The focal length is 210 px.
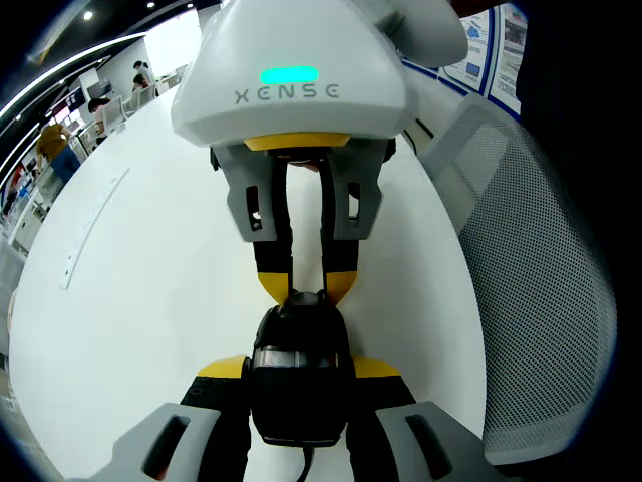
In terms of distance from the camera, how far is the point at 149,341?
0.496 ft

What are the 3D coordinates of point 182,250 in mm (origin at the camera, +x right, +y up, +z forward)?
(-137, 5, 203)

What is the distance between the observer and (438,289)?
0.174 meters

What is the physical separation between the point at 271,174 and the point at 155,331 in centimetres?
17.9

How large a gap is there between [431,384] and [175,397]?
217 mm

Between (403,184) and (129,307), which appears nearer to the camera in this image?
(129,307)

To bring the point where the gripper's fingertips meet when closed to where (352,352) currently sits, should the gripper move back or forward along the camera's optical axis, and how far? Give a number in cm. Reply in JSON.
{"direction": "forward", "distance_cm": 3.5}

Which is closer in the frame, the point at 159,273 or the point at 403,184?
the point at 159,273

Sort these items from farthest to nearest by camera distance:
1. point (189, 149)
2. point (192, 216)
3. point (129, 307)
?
point (189, 149), point (192, 216), point (129, 307)

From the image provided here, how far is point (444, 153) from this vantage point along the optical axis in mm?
256

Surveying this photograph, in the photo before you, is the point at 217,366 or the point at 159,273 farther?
the point at 159,273

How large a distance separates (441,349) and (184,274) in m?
0.252

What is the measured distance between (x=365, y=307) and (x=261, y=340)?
0.108 metres

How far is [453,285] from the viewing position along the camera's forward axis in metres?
0.175

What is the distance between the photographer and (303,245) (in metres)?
0.202

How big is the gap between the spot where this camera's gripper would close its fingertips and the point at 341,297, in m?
0.050

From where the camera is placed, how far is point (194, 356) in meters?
0.148

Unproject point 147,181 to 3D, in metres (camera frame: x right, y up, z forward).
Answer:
(-0.284, 0.130, 0.282)

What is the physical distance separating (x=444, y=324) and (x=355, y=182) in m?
0.149

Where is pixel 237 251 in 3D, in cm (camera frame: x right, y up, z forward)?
(-6.9, 0.3, 20.0)

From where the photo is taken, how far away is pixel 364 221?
0.121 meters

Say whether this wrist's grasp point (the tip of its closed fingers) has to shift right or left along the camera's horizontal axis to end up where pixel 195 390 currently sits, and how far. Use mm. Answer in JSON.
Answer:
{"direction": "left", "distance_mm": 46}

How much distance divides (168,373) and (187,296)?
76 mm

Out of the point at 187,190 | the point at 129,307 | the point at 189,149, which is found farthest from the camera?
the point at 189,149

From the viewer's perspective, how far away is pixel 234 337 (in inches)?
6.22

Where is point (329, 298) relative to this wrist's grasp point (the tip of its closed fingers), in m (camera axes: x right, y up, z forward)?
(0.012, 0.027, 0.037)

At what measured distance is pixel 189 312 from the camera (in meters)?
0.168
